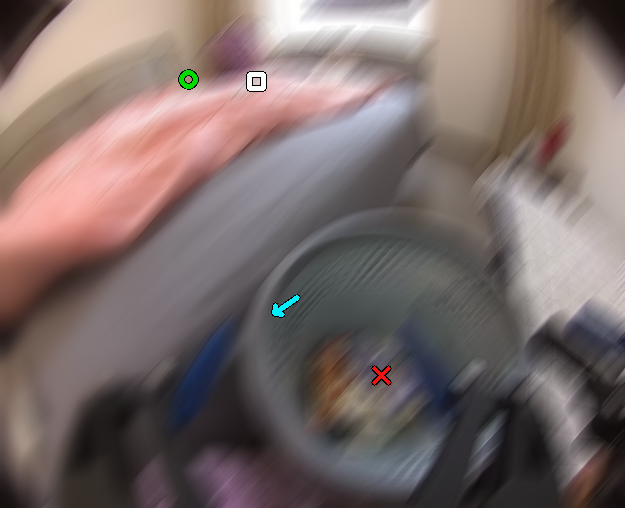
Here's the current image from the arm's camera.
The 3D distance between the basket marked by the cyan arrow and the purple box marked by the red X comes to 22.3 cm.
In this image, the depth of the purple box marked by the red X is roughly 32.6 cm.
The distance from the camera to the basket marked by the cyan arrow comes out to 20.1 cm.
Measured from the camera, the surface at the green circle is 140.4 cm away.
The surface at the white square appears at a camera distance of 66.5 cm.
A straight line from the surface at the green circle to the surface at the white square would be 149.6 cm long.
